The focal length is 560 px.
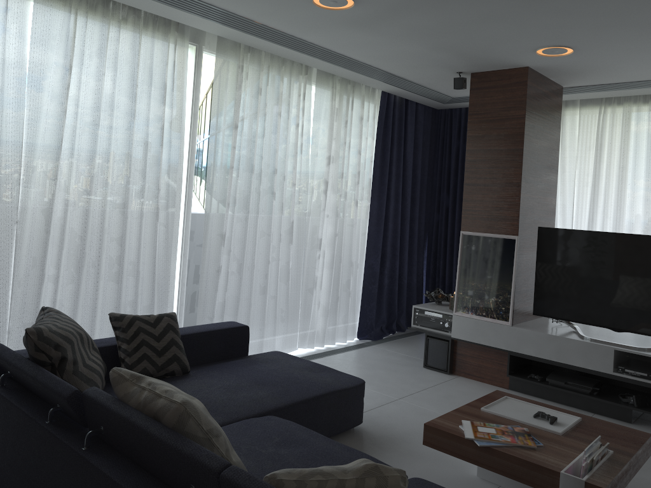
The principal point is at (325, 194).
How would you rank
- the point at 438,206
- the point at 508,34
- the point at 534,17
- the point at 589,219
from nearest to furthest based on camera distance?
the point at 534,17 → the point at 508,34 → the point at 589,219 → the point at 438,206

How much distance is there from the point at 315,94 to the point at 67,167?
232 centimetres

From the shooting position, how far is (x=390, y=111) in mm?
5875

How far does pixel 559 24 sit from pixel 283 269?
2.85 meters

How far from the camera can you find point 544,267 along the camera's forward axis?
14.5 feet

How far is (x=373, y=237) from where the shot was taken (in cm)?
579

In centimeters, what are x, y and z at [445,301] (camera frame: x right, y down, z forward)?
(110, 99, 514)

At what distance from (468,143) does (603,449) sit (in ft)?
9.18

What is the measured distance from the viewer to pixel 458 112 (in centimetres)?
639

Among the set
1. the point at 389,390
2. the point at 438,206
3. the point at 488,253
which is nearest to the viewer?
the point at 389,390

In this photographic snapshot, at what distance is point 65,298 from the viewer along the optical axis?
3540 mm

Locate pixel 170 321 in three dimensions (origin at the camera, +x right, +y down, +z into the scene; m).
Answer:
(-0.91, 0.75, 3.27)

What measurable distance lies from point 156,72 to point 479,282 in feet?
9.77

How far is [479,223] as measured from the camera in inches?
183

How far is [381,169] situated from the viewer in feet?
19.2

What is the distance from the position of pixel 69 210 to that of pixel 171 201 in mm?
728

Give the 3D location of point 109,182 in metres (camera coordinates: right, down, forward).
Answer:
(-1.43, -0.08, 3.71)

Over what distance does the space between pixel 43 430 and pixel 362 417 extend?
1877 mm

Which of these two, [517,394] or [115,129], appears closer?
[115,129]

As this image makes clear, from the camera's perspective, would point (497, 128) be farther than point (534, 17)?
Yes

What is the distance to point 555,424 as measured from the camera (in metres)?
2.76

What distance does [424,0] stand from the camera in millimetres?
3217
